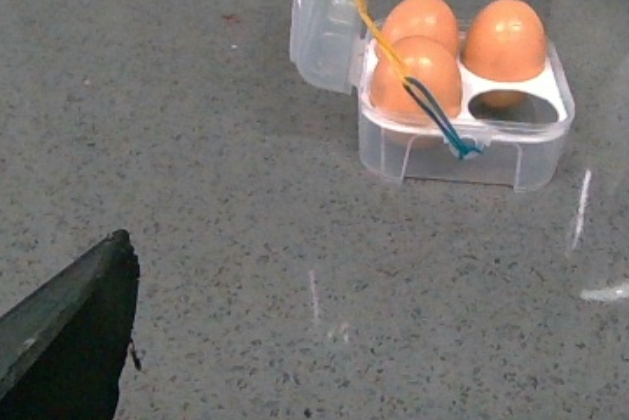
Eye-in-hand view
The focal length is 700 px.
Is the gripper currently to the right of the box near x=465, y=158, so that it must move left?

No.

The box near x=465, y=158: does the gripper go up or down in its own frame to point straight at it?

Down.

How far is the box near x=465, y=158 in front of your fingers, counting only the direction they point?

Roughly 0.178 metres.

